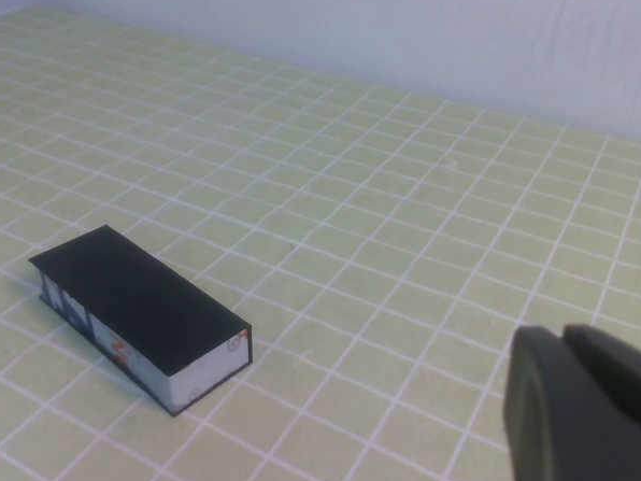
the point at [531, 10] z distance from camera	727 mm
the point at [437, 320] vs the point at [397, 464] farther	the point at [437, 320]
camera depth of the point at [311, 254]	562 mm
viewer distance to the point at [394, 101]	820 mm
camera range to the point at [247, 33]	918 mm
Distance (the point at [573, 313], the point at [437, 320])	109 mm
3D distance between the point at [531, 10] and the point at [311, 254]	391 mm
